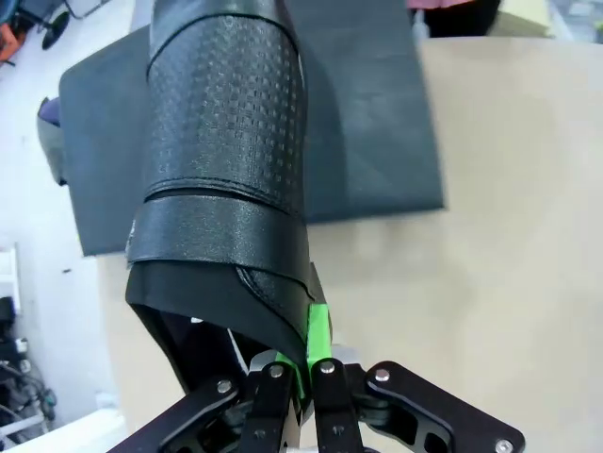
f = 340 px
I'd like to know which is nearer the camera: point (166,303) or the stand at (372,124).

point (166,303)

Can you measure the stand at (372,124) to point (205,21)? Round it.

8 in

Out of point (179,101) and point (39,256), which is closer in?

point (179,101)

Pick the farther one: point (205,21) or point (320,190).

point (320,190)

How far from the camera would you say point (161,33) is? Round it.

5 in

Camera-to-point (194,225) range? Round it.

4 in

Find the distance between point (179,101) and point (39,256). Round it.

91 in

